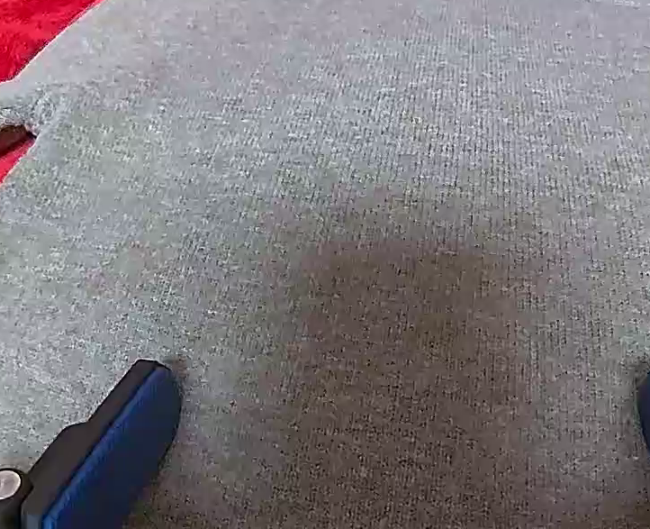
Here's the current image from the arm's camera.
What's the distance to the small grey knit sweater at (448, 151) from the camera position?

15.1 centimetres

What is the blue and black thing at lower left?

It is one of the gripper's fingers.

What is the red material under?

The grey knit fabric

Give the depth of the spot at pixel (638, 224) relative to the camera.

12.7 centimetres

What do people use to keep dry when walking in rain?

An umbrella or raincoat

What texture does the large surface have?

It has a knitted texture with fine ribbed lines.

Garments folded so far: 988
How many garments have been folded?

988 garments have been folded so far.

